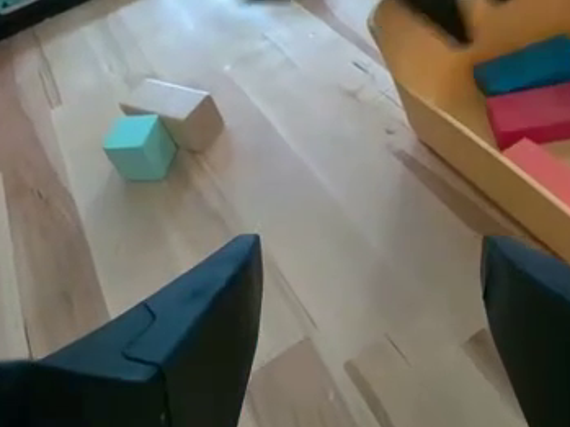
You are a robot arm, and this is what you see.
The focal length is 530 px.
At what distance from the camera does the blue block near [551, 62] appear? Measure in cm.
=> 31.4 cm.
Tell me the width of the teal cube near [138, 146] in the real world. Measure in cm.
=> roughly 4.3 cm
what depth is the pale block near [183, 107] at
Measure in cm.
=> I'd say 33.8 cm.
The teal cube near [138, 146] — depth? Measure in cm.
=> Around 32.1 cm.
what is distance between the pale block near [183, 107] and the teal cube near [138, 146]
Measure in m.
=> Estimated: 0.038 m.
